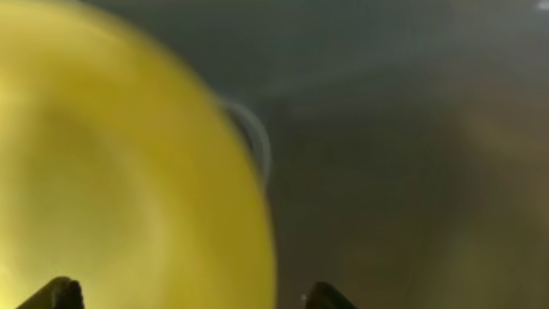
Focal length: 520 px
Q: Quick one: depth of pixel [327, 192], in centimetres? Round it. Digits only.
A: 20
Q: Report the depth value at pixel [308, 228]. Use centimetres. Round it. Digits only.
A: 20
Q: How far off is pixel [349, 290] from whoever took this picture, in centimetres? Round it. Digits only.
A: 20
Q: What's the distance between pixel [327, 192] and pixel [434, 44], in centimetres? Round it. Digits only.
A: 8
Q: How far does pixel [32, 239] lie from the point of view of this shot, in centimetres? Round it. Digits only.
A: 14
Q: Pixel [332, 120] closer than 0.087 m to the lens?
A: no
